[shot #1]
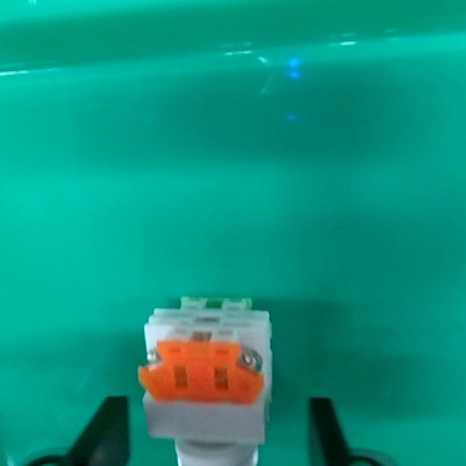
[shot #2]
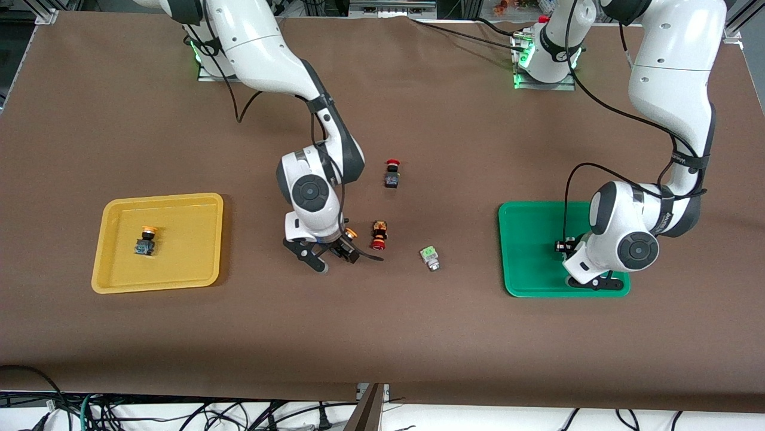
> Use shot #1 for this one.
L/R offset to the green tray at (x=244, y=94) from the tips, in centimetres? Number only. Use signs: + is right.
0.9
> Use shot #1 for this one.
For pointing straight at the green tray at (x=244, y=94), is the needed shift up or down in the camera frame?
up
